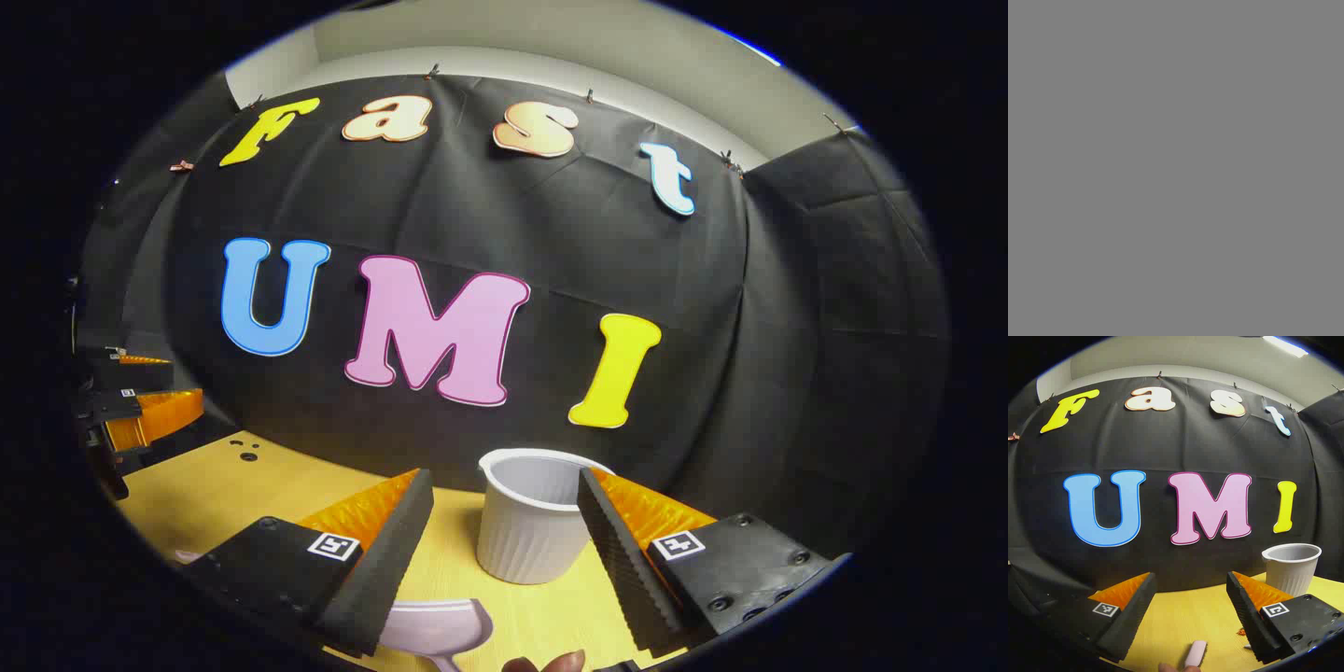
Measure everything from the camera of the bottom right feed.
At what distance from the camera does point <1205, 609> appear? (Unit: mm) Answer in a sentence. Seen from the camera, point <1205, 609> lies at a depth of 430 mm.
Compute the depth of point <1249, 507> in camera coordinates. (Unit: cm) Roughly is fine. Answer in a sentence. The depth of point <1249, 507> is 59 cm.
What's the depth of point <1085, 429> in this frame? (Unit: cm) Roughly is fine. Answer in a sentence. Along the camera's viewing axis, point <1085, 429> is 49 cm out.
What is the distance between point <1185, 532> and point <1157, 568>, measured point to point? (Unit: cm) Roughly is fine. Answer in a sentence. The Euclidean distance from point <1185, 532> to point <1157, 568> measures 20 cm.
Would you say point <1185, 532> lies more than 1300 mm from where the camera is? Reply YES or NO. NO.
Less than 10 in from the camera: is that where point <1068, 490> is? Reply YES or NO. NO.
